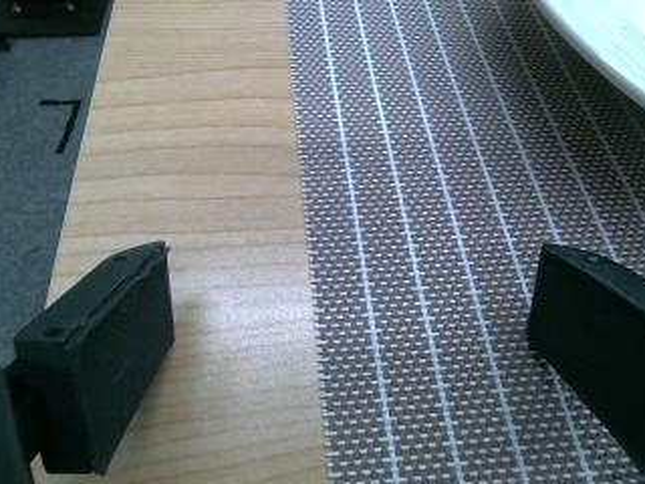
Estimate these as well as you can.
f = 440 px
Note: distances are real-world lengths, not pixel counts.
Query: Measure pixel (3, 126) to pixel (216, 206), straight line. Tell me briefly.
Result: Somewhere around 1173 millimetres.
Query: Kindly provide the distance between pixel (514, 394) and pixel (619, 101). Tell me briefly.
Result: About 103 millimetres.
Query: With pixel (216, 206) as zero, what's the depth of pixel (619, 101)? Tell me briefly.
Result: Approximately 23 millimetres.
Query: Given 2000 millimetres, is pixel (3, 126) nearer the camera than that? Return a boolean.
Result: True
Query: How far off is pixel (454, 257) from whoever took this picture? Tell me briefly.
Result: The depth is 111 millimetres.
Query: From the camera, how far is pixel (472, 216)? Tell me briefly.
Result: I'd estimate 117 millimetres.
Query: From where this photo was taken, how far away is pixel (144, 101)? Tell me briefly.
Result: Its depth is about 134 millimetres.
Query: Based on this photo, what's the distance between pixel (472, 216) and pixel (454, 257)? Tell me briefly.
Result: It's about 14 millimetres.
